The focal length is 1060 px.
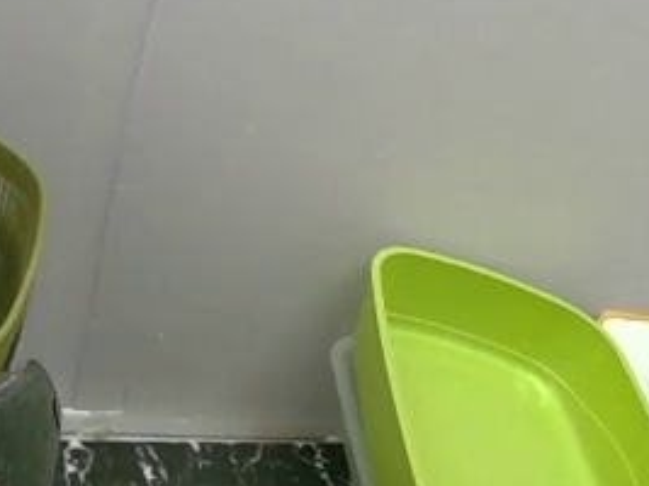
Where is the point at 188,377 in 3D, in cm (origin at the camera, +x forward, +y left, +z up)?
(95.7, 12.1, -12.3)

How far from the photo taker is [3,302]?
2.064ft

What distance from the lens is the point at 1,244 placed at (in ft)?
2.089

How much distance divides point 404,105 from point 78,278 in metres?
0.302

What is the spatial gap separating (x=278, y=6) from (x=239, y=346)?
32.0 centimetres

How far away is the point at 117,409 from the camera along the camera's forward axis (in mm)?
957

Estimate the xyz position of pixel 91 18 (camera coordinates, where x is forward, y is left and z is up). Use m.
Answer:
(0.758, 0.164, 0.159)

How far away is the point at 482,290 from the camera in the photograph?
95.8 cm

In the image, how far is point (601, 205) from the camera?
3.160 feet

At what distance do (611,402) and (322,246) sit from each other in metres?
0.307

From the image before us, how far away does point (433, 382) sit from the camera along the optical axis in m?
0.926

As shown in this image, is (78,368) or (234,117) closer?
(234,117)

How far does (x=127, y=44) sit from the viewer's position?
2.544ft

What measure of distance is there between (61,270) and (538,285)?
1.445 feet

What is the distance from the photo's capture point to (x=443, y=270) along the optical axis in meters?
0.937

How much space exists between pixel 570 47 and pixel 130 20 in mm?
352

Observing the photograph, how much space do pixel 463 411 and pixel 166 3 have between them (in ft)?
1.401

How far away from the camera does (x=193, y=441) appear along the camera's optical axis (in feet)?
3.136

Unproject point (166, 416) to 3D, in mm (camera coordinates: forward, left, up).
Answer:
(967, 143, -159)

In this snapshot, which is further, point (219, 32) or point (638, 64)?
point (638, 64)
